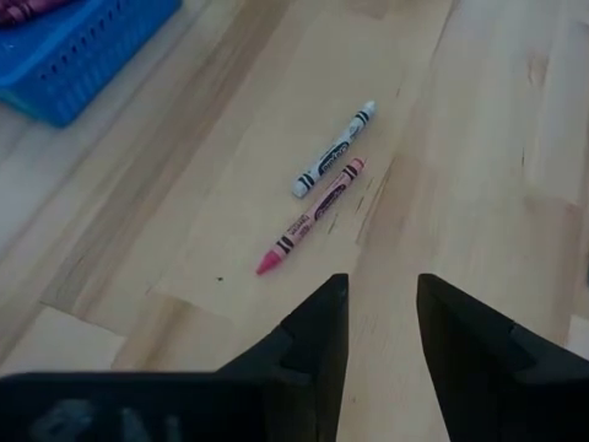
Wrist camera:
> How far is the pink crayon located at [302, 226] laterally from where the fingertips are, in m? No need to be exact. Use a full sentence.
Measured sideways from the fingers, the position of the pink crayon located at [302, 226] is 0.04 m left.
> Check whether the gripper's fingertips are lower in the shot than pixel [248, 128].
Yes.
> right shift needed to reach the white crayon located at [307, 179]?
no
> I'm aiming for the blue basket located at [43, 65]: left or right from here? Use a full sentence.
In the photo, the blue basket located at [43, 65] is found to the left of the gripper.
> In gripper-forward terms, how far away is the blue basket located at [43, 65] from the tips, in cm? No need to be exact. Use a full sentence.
The axial distance from the jaws to the blue basket located at [43, 65] is 9 cm.
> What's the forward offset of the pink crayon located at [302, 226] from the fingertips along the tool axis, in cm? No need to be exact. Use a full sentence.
Along the gripper's pointing direction, the pink crayon located at [302, 226] lies ahead of the fingertips by 12 cm.
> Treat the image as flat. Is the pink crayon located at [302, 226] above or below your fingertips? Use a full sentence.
In the image, the pink crayon located at [302, 226] is above the fingertips.
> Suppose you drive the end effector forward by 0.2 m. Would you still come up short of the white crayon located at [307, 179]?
no
